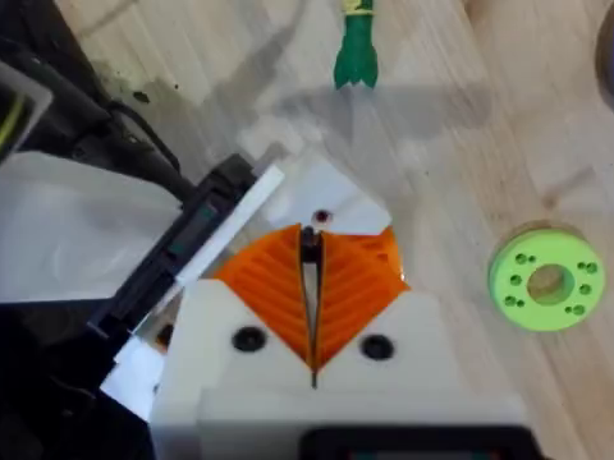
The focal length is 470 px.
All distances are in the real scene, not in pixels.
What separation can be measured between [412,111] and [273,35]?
0.128m

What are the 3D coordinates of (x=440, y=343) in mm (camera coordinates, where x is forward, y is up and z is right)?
(138, -33, 39)

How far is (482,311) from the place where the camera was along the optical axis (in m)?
0.423

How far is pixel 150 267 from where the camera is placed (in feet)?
0.704

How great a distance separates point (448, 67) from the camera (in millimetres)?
370

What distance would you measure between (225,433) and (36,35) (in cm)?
39.6

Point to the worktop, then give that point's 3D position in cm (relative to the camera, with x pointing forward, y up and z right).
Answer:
[463,166], at (39.0, 5.3, 13.0)

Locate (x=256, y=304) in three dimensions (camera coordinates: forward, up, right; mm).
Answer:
(158, -25, -17)

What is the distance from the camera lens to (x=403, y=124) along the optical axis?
384 mm

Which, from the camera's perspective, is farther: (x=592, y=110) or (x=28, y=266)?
(x=592, y=110)

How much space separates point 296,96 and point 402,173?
0.358ft

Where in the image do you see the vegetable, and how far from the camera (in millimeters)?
(356,51), 351 millimeters

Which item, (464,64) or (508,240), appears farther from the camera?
(508,240)

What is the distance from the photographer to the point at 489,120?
379 mm

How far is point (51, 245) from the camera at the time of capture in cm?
17.1

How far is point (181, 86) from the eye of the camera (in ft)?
1.269

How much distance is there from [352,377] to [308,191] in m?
0.104

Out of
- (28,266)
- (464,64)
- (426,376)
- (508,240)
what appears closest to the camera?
(426,376)

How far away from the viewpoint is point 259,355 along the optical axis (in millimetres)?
134
